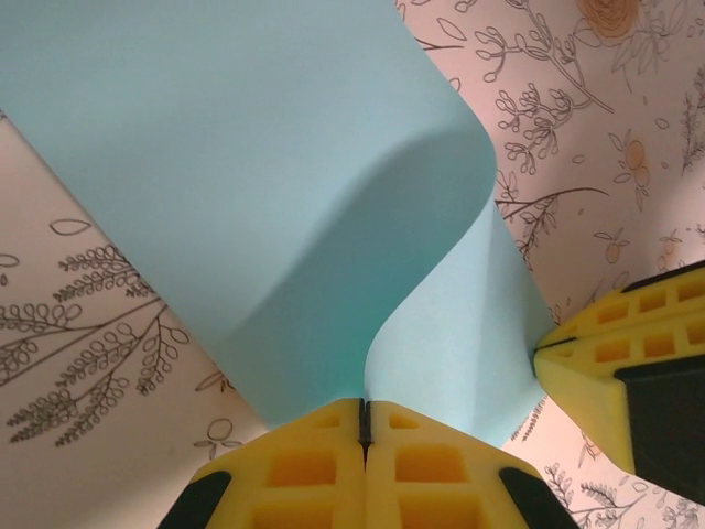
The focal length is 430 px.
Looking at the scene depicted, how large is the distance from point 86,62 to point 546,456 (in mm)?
186

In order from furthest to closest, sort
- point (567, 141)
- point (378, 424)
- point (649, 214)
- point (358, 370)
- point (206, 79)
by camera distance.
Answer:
point (649, 214), point (567, 141), point (358, 370), point (206, 79), point (378, 424)

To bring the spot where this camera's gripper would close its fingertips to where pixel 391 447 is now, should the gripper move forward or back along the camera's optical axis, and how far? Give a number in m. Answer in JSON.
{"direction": "back", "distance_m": 0.025}

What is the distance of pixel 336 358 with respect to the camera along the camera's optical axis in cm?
11.9

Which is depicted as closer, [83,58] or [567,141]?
[83,58]

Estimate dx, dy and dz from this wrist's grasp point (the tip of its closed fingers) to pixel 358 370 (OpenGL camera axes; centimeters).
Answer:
(-0.1, 0.4, -2.9)

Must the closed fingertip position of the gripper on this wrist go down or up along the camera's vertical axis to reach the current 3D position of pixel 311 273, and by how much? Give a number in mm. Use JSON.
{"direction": "up", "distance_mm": 32}

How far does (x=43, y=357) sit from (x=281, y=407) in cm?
5.5

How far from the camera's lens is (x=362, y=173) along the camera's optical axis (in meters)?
0.121

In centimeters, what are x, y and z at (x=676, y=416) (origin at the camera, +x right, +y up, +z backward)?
(8.1, -3.8, -10.8)

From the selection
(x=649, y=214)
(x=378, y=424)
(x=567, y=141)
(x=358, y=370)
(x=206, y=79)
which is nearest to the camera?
(x=378, y=424)

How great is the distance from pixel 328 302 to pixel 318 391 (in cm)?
2.4

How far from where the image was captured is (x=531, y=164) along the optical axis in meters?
0.150

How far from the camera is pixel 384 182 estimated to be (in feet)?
0.407

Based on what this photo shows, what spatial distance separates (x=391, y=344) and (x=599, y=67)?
13.5 centimetres

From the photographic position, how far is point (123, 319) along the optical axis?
9.5 cm

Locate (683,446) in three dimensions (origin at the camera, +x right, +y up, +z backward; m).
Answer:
(0.085, -0.047, -0.111)

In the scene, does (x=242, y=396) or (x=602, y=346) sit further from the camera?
(x=602, y=346)

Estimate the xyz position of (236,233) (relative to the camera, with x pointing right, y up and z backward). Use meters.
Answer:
(-0.029, 0.008, -0.105)

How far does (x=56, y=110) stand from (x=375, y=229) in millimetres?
79

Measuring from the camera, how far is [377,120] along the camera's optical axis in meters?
0.122

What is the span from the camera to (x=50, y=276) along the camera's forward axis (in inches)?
3.51

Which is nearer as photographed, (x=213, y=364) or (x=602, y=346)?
(x=213, y=364)

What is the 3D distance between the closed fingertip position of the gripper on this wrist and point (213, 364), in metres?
0.040

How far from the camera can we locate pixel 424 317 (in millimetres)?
132

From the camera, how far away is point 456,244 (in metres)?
0.136

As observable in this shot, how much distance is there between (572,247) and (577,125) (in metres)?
0.046
